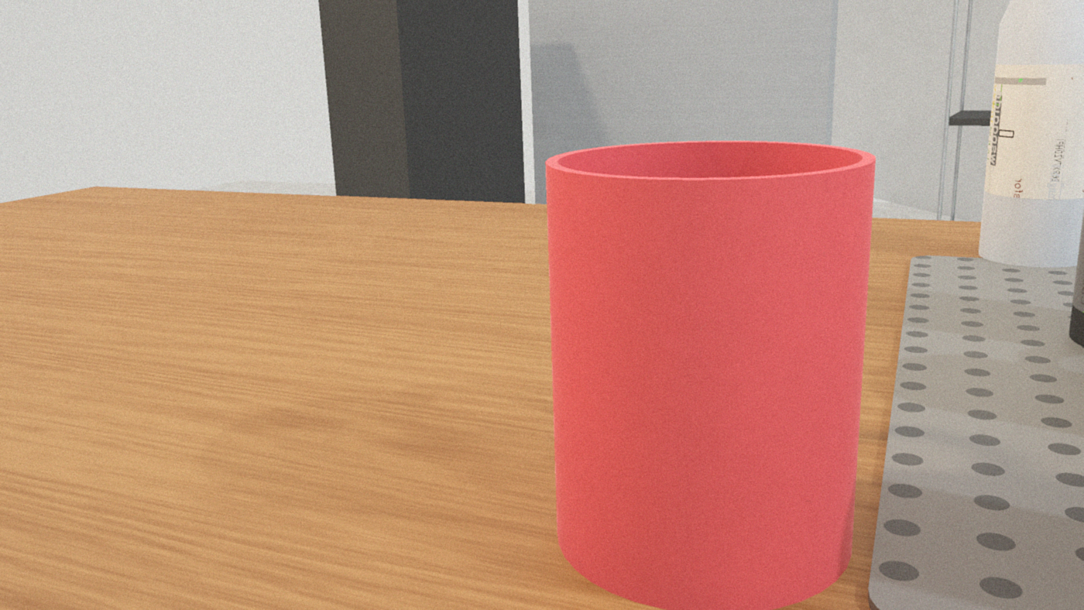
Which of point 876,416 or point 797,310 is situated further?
point 876,416

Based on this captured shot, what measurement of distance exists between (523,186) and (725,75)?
1.546ft

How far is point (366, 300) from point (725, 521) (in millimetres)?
347

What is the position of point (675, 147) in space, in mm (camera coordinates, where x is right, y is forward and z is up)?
(40, 281, 47)

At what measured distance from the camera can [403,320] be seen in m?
0.496

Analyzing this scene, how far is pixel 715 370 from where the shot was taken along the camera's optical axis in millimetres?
216

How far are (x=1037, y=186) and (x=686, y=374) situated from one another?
0.417 m

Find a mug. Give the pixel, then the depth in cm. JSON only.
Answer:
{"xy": [708, 366], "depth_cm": 21.6}

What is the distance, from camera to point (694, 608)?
233 millimetres

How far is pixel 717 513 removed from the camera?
0.225 m

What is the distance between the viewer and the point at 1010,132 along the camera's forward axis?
545mm

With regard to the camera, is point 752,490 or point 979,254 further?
point 979,254

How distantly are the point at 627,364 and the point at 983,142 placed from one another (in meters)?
4.238

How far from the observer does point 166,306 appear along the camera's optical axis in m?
0.540

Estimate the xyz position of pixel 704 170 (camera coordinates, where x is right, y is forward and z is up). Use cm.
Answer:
(4.9, 28.3, 4.0)

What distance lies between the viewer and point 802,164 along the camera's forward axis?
267 mm

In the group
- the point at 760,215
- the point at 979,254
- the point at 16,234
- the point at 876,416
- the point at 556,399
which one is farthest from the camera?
the point at 16,234

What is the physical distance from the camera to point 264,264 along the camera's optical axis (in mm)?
640
